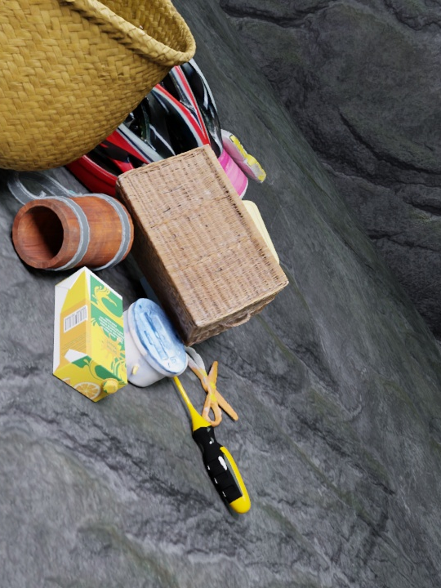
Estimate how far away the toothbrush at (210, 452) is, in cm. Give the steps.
Edge pixels: (175, 376), (244, 513)
Actual size across the view: about 17.3 cm
Apparent size = sqrt((244 - 175)^2 + (513 - 376)^2) = 153 px
Focal length: about 750 px
Depth = focal length * actual size / apparent size = 750 * 17.3 / 153 = 84.8 cm
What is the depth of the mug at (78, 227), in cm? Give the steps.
Edge pixels: (12, 227), (133, 228)
Actual size across the view: about 12.3 cm
Apparent size = sqrt((133 - 12)^2 + (228 - 227)^2) = 121 px
Depth = focal length * actual size / apparent size = 750 * 12.3 / 121 = 76.2 cm
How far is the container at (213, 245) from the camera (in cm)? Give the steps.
Edge pixels: (157, 161), (240, 325)
Actual size across the view: about 20.6 cm
Apparent size = sqrt((240 - 157)^2 + (325 - 161)^2) = 184 px
Depth = focal length * actual size / apparent size = 750 * 20.6 / 184 = 84.0 cm
